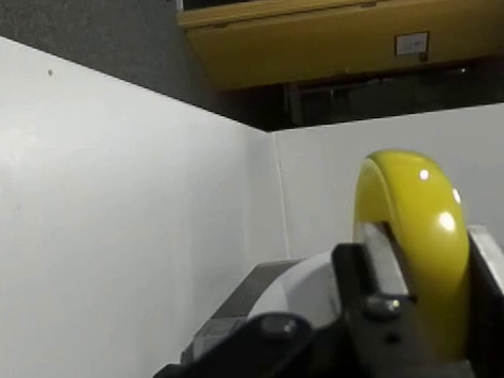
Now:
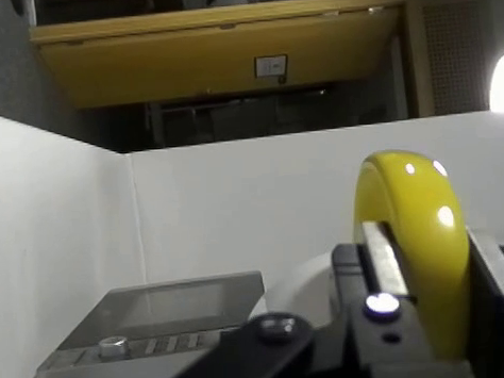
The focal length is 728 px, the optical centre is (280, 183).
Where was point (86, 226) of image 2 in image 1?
[236, 201]
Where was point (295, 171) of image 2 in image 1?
[440, 150]
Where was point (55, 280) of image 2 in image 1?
[209, 252]
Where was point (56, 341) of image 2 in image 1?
[211, 309]
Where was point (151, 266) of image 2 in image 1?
[295, 243]
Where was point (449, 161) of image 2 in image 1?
out of view
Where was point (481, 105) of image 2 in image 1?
out of view
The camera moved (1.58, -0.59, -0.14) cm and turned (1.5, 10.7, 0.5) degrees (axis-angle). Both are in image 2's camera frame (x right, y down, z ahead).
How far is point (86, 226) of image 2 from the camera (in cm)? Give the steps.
Match in image 1: (236, 201)
Lens distortion: small
Without the rotation = (236, 201) rotated by (-1.5, -10.7, -0.5) degrees = (96, 222)
Disparity in x = 96 - 86 = 10 px
Pixels from centre = 96 - 280 = -184 px
Depth = (focal length × move right - pixels from centre × move ahead) / disparity = (728 × 1.58 - (-184) × (-0.14)) / 10 = (1150.24 - 25.76) / 10 = 1124.48 / 10 = 112.4 cm
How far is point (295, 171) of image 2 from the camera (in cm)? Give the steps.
Match in image 1: (440, 150)
Lens distortion: small
Without the rotation = (440, 150) rotated by (-1.5, -10.7, -0.5) degrees = (301, 169)
Disparity in x = 301 - 295 = 6 px, too small to triangulate
Depth by eye ≈ 158.7 cm
